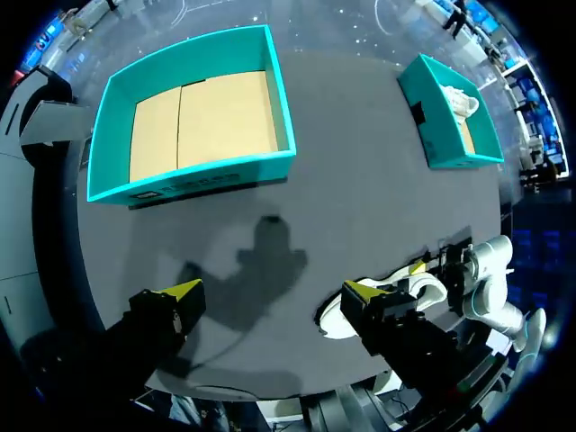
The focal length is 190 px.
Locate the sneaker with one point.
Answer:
(422, 290)

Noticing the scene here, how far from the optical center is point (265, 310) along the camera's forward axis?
366mm

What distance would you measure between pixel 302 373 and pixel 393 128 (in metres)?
0.678

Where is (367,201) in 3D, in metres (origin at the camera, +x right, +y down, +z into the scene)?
(0.187, -0.029, 0.379)

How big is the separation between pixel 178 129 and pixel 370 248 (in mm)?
500

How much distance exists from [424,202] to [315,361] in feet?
1.609

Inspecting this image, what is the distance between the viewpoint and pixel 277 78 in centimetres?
23.0

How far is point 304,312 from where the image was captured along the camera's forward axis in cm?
37.0

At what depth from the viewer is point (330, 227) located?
1.228 feet

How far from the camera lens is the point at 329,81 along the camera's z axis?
1.239 ft

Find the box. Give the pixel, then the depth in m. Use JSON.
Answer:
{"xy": [193, 175], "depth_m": 0.243}

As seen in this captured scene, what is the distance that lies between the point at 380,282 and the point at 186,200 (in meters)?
0.450

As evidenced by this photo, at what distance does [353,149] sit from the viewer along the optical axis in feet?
1.241

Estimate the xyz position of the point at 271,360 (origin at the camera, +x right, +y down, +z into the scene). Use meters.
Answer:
(-0.021, 0.356, 0.364)

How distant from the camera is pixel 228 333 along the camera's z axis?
0.360m

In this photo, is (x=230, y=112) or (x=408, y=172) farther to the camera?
(x=408, y=172)

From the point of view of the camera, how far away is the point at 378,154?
382 millimetres
